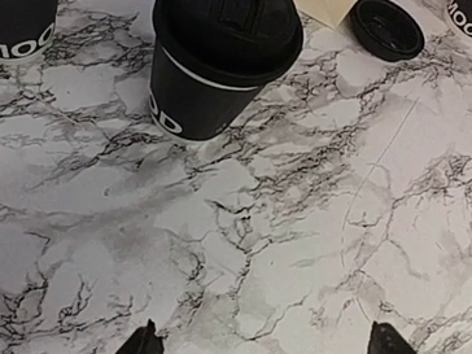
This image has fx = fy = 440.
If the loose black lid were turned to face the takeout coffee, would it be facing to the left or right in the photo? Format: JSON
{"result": "left"}

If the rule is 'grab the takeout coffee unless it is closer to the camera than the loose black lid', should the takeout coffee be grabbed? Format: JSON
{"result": "no"}

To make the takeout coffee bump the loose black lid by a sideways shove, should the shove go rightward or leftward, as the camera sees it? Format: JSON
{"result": "rightward"}

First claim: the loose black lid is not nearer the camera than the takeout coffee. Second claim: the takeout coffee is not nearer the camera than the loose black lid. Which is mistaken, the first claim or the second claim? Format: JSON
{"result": "the second claim"}

